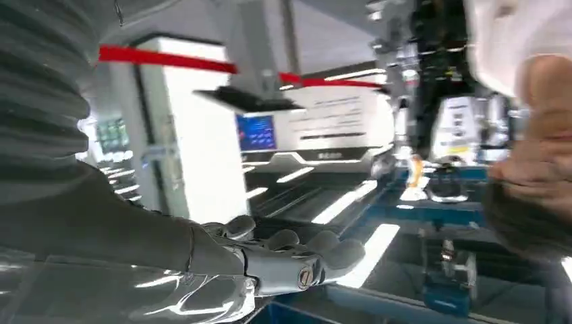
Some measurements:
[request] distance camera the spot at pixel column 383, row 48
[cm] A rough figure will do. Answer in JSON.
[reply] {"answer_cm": 175}
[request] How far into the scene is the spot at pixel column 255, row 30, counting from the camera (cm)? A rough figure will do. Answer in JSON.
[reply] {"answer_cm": 132}
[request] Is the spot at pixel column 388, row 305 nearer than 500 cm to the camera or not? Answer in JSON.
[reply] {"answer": true}
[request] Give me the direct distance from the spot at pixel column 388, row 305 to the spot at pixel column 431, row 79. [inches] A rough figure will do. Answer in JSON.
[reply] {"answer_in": 66}
